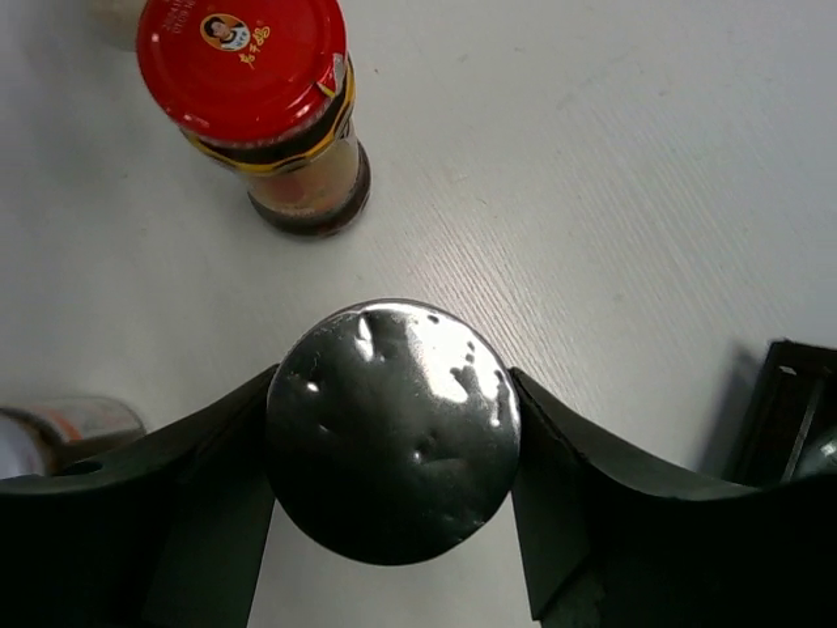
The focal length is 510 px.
Query: teleop here, will the silver-capped shaker near <392, 425> fit between the pads at 4 inches open?
A: No
B: Yes
Result: B
Query: Checking: how far is the jar near <260, 92> from my camera right now?
A: 12.7 inches
B: 1.4 inches
C: 2.9 inches
D: 6.1 inches
Result: D
Query: From this vantage point, how far off is the silver-capped shaker near <392, 425>?
A: 1.4 inches
B: 2.4 inches
C: 4.2 inches
Result: C
Query: Kindly provide the distance between the silver-capped shaker near <392, 425> and the jar near <260, 92>.
A: 8.4 inches
B: 30.0 inches
C: 15.8 inches
D: 4.4 inches
Result: D
